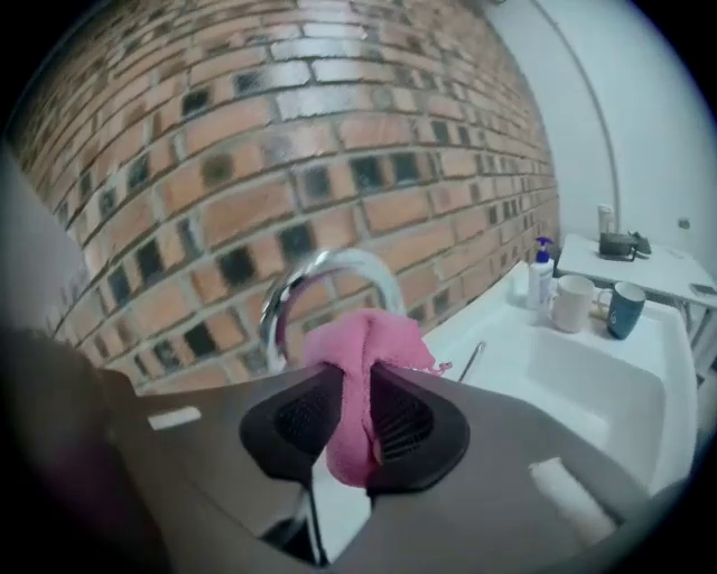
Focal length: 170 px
- How much further from the lens than the spot at (230,377) is the spot at (436,294), in cm? No need to be exact. Digits only.
= 10
- the depth at the spot at (346,218), in cm? No need to be exact. Digits only.
= 21
- Give the depth of the spot at (245,240) relative to the camera. (in cm) No need to be exact. Digits only.
= 17
